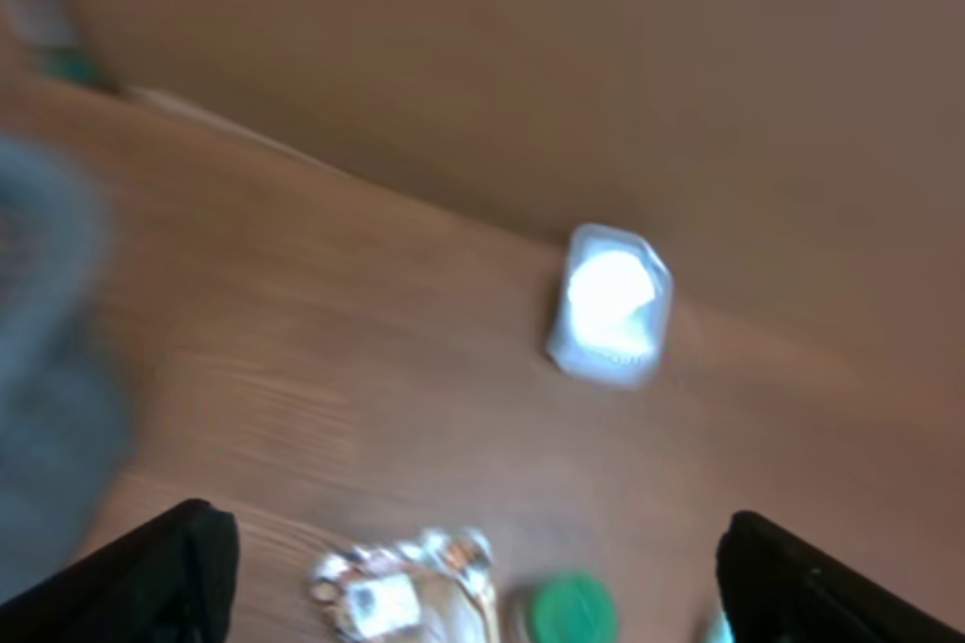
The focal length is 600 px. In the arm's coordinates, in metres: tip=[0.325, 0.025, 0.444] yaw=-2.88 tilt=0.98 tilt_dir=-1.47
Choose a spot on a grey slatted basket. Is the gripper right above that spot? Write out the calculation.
Grey slatted basket: at (2, 409)
Going straight down, the gripper lands at: (339, 630)
Error right in the image ≈ -0.164 m
Error up in the image ≈ 0.075 m
Image right, in the arm's axes = (cos(yaw), sin(yaw)) = (cos(-2.88), sin(-2.88)) = (-0.966, -0.259)
Image up, in the arm's axes = (-sin(yaw), cos(yaw)) = (0.259, -0.966)
Move = error right · image right + error up · image up = -0.164 · (-0.966, -0.259) + 0.075 · (0.259, -0.966) = (0.178, -0.030) m
Target = tip + move = (0.325, 0.025) + (0.178, -0.030) = (0.503, -0.005) m
Distance to move = √(0.178² + (-0.030)²) = 0.181 m
Lined up (within 0.02 m)? 0.181 ≥ 0.02, so no
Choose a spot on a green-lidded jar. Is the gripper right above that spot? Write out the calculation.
Green-lidded jar: at (570, 612)
Going straight down, the gripper lands at: (339, 630)
Error right in the image ≈ 0.164 m
Error up in the image ≈ 0.014 m
Image right, in the arm's axes = (cos(yaw), sin(yaw)) = (cos(-2.88), sin(-2.88)) = (-0.966, -0.259)
Image up, in the arm's axes = (-sin(yaw), cos(yaw)) = (0.259, -0.966)
Move = error right · image right + error up · image up = 0.164 · (-0.966, -0.259) + 0.014 · (0.259, -0.966) = (-0.155, -0.056) m
Target = tip + move = (0.325, 0.025) + (-0.155, -0.056) = (0.170, -0.031) m
Distance to move = √((-0.155)² + (-0.056)²) = 0.165 m
Lined up (within 0.02 m)? 0.165 ≥ 0.02, so no
